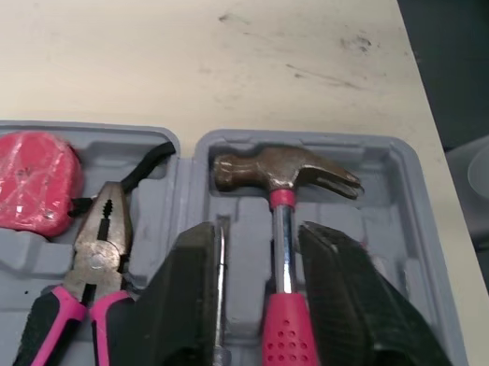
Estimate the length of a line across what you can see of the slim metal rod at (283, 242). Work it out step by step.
True size ≈ 4.3 cm
Endpoints: (282, 204), (285, 292)
Size in the image = sqrt((285 - 282)^2 + (292 - 204)^2) = 88 px
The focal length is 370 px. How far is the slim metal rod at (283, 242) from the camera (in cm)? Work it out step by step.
Distance from the camera = focal length * true size / size in the image = 370 * 4.3 / 88 = 18.1 cm
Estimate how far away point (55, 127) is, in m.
0.203
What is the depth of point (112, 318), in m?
0.155
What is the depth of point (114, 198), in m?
0.186
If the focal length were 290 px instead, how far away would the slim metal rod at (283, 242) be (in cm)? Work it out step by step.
Distance from the camera = focal length * true size / size in the image = 290 * 4.3 / 88 = 14.2 cm
